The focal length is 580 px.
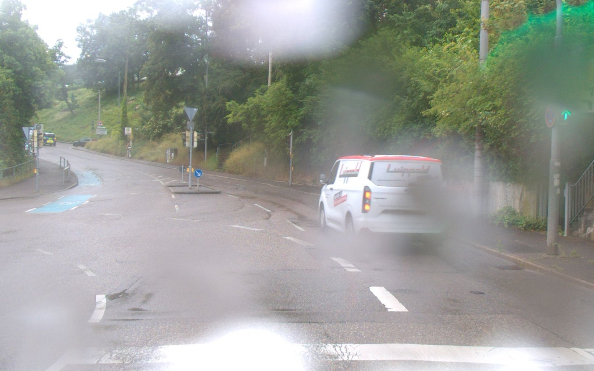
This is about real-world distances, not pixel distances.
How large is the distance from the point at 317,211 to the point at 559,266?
1224 centimetres

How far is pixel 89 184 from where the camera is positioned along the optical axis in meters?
37.4

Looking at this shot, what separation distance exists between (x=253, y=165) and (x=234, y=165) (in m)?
2.46

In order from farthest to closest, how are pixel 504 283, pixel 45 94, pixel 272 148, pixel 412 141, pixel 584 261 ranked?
pixel 272 148
pixel 45 94
pixel 412 141
pixel 584 261
pixel 504 283

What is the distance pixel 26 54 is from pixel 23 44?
62 centimetres

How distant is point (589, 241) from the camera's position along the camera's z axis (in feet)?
41.5

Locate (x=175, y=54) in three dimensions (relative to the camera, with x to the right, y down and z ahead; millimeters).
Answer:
(-12398, -12795, 59585)

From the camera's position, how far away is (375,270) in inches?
395

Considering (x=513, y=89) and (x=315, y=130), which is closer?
(x=513, y=89)

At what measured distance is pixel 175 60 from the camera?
2165 inches

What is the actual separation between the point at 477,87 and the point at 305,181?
2278 cm

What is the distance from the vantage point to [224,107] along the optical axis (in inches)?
2074

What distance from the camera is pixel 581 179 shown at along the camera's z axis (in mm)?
15106

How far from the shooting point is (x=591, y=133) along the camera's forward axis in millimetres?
14683

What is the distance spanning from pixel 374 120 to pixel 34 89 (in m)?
24.9

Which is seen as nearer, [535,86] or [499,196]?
[535,86]

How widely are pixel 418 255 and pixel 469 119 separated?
8898mm

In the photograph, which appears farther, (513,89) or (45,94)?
(45,94)

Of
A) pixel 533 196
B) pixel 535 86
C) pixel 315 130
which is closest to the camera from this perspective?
pixel 535 86

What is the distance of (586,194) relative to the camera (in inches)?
589

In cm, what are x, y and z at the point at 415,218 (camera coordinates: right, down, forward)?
(223, 59, 1094)

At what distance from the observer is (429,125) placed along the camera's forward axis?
2222 centimetres

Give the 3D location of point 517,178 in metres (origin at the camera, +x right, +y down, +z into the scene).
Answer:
(6.14, -0.18, 16.10)
